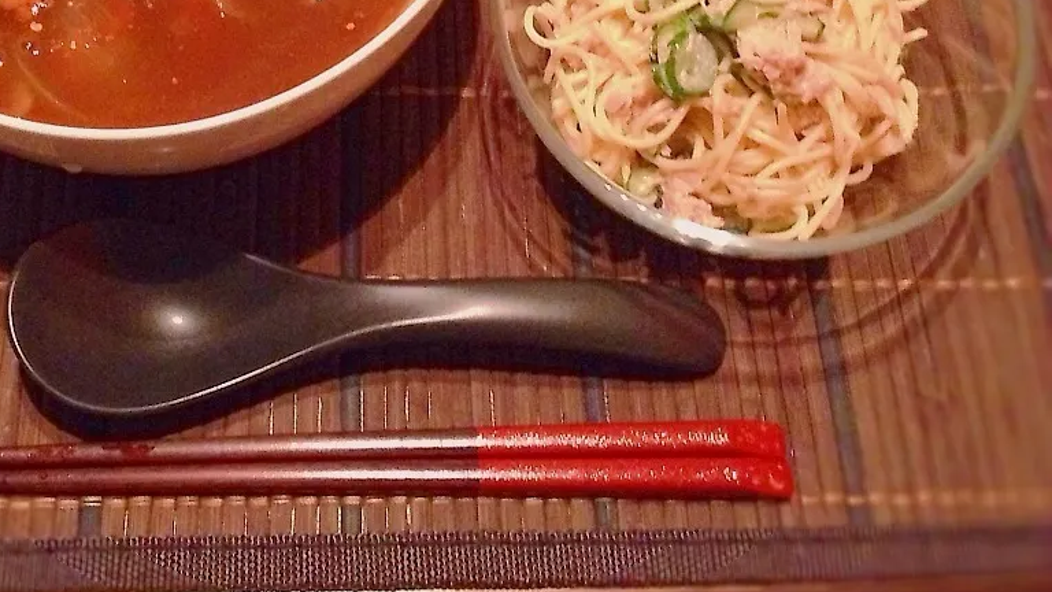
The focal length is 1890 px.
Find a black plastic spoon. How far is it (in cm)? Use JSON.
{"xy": [292, 319], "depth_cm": 44.7}
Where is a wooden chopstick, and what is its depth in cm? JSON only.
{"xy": [376, 461], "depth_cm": 43.9}
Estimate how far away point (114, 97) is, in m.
0.450
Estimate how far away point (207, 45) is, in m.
0.459
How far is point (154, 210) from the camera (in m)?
0.469
